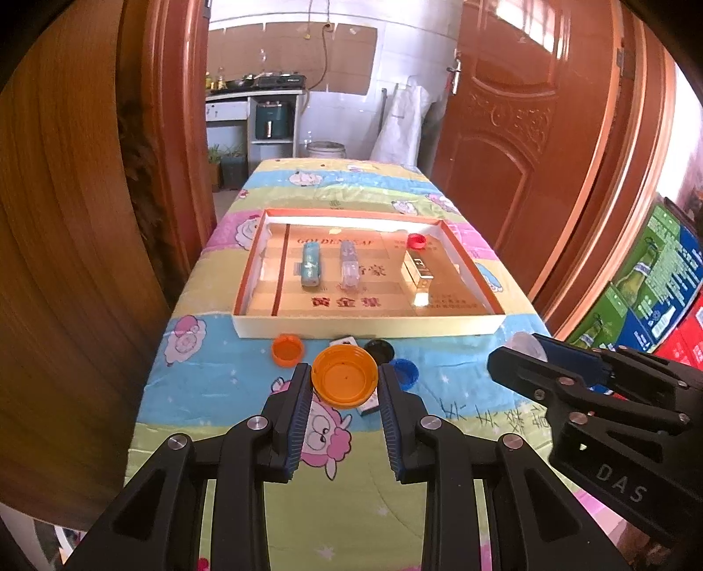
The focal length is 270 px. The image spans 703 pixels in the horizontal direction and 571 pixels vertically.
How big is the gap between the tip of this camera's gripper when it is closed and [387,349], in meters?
0.132

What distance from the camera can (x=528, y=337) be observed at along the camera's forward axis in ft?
0.421

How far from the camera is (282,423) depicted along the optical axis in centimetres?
7.8

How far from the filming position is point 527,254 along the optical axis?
676mm

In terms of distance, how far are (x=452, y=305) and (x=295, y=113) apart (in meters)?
1.744

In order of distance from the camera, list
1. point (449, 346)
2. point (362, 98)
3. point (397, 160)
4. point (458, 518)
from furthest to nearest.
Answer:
point (362, 98), point (397, 160), point (449, 346), point (458, 518)

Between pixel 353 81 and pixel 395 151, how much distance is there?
87.2 centimetres

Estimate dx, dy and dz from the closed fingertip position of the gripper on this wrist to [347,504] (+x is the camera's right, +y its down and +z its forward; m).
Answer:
(0.001, 0.117, 0.030)

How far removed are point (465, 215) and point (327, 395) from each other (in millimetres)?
1074

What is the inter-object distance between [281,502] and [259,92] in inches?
73.75

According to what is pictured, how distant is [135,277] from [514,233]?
924mm

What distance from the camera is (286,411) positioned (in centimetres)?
8.5

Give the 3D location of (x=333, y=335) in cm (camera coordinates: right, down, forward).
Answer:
(-1.3, 3.4, 26.7)

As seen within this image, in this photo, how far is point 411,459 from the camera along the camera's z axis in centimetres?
6.7

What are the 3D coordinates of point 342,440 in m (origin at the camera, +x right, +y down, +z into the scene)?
(-0.004, 0.114, 0.200)

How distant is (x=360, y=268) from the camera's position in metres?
0.358

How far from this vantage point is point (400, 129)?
1.411m

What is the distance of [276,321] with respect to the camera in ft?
0.800

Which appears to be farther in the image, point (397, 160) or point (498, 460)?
point (397, 160)

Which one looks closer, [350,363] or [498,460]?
[498,460]

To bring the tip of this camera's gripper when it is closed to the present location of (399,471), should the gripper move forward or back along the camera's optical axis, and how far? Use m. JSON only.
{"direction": "back", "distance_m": 0.065}

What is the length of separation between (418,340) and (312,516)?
0.662 feet

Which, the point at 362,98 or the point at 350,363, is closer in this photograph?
the point at 350,363

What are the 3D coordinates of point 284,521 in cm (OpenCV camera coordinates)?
(-4.5, 16.0, 14.4)

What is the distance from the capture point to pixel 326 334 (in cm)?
26.4

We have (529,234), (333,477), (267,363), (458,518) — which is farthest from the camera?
(529,234)

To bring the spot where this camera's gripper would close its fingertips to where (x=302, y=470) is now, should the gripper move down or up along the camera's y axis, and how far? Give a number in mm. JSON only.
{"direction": "down", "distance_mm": 96}
